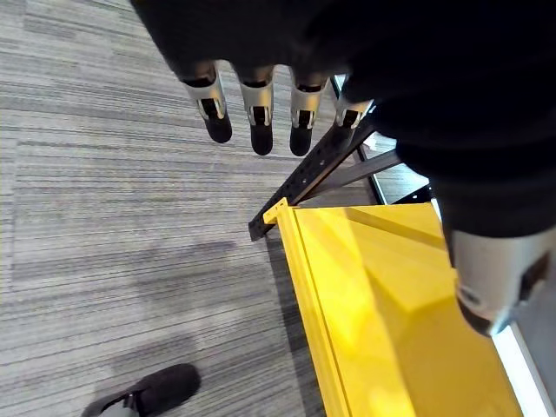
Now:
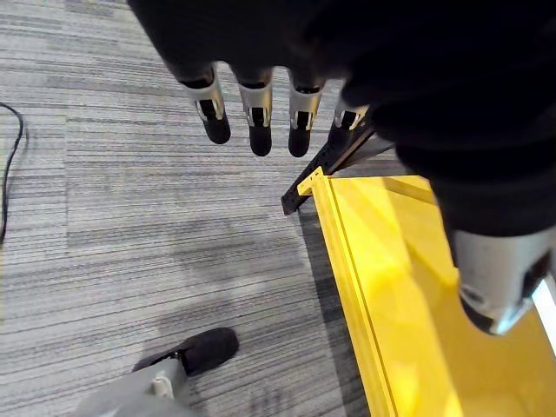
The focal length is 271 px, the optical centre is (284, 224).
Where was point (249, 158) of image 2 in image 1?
[216, 184]
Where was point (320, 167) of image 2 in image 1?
[284, 198]
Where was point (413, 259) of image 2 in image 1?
[374, 286]
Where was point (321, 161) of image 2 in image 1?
[285, 192]
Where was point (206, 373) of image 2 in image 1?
[164, 414]
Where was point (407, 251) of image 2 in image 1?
[367, 278]
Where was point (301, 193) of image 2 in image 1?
[266, 221]
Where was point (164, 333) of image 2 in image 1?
[118, 372]
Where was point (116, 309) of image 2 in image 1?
[65, 348]
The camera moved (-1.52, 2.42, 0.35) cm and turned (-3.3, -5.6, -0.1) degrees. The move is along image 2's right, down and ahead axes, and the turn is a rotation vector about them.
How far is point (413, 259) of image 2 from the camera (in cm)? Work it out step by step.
In image 1: (374, 286)
Lens distortion: small
With the camera's turn undone = (374, 286) rotated by (3.3, 5.6, 0.1) degrees = (403, 272)
Shift in y = 272 - 259 = 13 px
Pixels from centre = 272 - 224 = 48 px
Depth = (focal length * move down - pixels from centre * move ahead) / shift = (271 * 2.42 - 48 * 0.35) / 13 = (655.82 - 16.8) / 13 = 639.02 / 13 = 49.2 cm
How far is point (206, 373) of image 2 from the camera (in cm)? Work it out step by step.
In image 1: (164, 414)
Lens distortion: small
With the camera's turn undone = (164, 414) rotated by (3.3, 5.6, 0.1) degrees = (198, 385)
Shift in y = 385 - 373 = 12 px
Pixels from centre = 385 - 224 = 161 px
Depth = (focal length * move down - pixels from centre * move ahead) / shift = (271 * 2.42 - 161 * 0.35) / 12 = (655.82 - 56.35) / 12 = 599.47 / 12 = 50.0 cm
